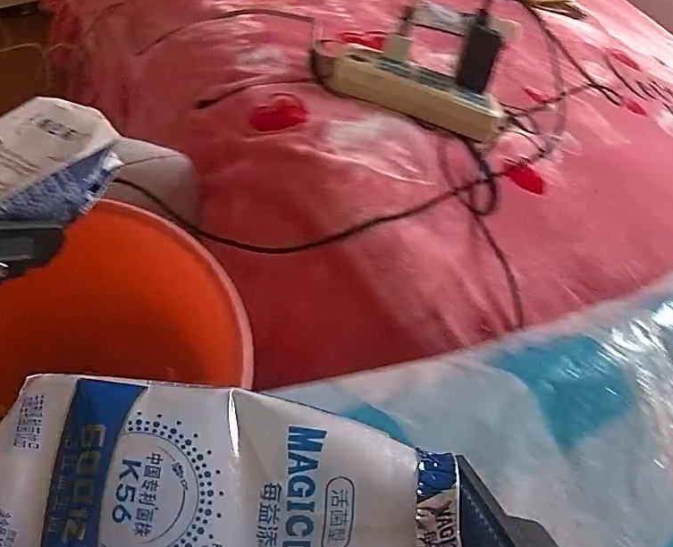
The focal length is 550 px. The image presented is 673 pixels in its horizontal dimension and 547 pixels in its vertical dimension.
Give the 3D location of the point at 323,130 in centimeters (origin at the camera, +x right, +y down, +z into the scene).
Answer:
(-0.8, -11.6, 44.0)

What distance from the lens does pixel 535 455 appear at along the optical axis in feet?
0.582

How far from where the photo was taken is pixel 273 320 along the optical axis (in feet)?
1.227

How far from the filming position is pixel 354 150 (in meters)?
0.428

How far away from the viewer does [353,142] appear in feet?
1.434

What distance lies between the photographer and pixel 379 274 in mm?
353

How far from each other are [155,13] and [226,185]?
13.14 inches

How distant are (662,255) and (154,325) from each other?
18.63 inches

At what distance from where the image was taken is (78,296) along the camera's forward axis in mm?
342

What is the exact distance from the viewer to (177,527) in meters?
0.083

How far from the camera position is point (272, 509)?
8.9 centimetres

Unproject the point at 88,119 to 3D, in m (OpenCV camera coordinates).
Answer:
(-0.098, -0.065, 0.203)

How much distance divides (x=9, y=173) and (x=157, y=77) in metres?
0.415

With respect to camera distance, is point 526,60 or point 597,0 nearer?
point 526,60

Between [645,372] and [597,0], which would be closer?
[645,372]

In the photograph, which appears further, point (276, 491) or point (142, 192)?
point (142, 192)

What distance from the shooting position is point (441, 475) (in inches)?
3.96

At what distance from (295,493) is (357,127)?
40.0 cm

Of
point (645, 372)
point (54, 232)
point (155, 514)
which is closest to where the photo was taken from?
point (155, 514)

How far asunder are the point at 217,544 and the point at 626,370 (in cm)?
19.9

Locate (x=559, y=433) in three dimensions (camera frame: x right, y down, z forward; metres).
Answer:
(0.085, 0.056, 0.186)

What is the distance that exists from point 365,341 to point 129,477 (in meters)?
0.257

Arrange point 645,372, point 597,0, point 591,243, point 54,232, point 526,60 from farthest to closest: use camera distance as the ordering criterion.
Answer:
1. point 597,0
2. point 526,60
3. point 591,243
4. point 645,372
5. point 54,232
